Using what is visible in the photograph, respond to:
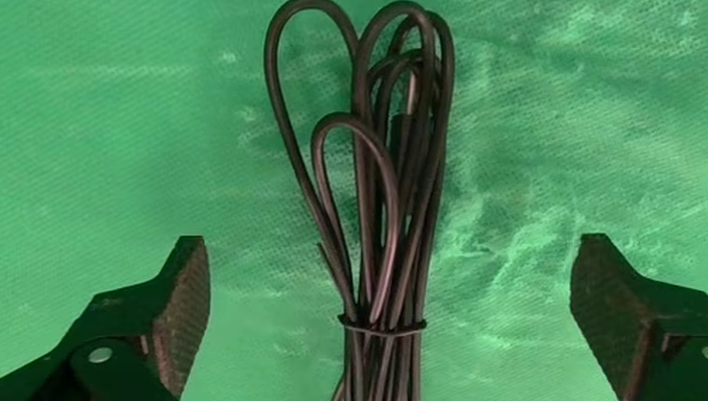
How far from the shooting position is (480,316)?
171 millimetres

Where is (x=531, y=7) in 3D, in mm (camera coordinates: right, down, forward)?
(40, -44, 141)

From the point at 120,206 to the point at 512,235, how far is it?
0.100 meters

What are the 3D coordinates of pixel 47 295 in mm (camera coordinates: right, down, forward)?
(-79, 25, 158)

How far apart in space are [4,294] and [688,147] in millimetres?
178

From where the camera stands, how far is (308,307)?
6.52 inches

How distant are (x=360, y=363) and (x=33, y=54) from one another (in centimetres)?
10.7

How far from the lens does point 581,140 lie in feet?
0.504

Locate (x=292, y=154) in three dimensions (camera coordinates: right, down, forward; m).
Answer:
(-0.014, -0.010, 0.144)

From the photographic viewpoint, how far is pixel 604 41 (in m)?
0.145

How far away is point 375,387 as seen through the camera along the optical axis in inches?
6.31

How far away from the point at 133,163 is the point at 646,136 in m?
0.126

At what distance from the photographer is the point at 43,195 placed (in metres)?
0.148

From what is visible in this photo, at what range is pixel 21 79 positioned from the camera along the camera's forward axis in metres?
0.139

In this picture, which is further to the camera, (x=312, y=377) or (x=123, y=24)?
(x=312, y=377)

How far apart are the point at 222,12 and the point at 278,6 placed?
0.012 metres

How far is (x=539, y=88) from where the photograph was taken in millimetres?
149

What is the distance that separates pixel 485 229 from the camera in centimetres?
16.1

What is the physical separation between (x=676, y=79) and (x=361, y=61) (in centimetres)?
7.7

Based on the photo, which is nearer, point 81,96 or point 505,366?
point 81,96
